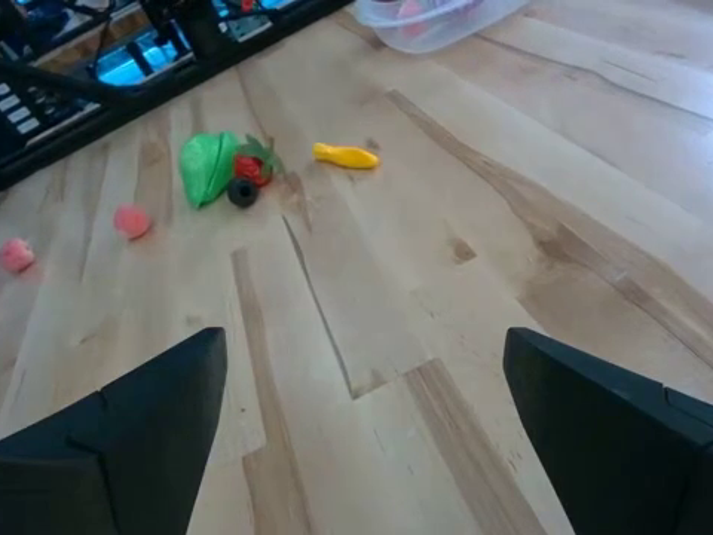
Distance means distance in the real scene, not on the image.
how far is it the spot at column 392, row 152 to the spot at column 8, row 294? 36cm
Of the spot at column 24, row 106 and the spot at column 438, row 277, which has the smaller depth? The spot at column 438, row 277
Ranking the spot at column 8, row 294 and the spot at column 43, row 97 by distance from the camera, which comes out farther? The spot at column 43, row 97
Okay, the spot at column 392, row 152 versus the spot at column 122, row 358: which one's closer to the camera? The spot at column 122, row 358
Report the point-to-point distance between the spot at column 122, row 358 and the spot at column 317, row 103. 29cm
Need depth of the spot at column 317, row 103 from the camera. 46cm
